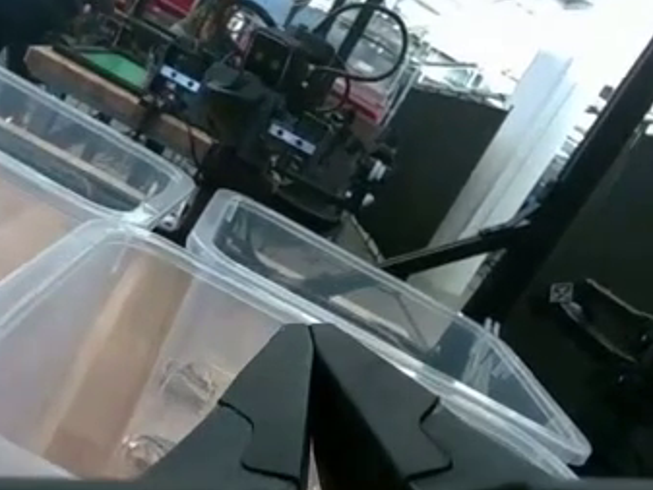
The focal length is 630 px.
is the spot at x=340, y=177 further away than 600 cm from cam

No.

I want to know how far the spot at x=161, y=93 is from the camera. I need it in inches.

23.5

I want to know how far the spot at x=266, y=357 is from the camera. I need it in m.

0.089

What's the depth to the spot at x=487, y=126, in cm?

474.5

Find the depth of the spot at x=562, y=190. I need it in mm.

798

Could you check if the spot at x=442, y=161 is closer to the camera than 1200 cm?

Yes.

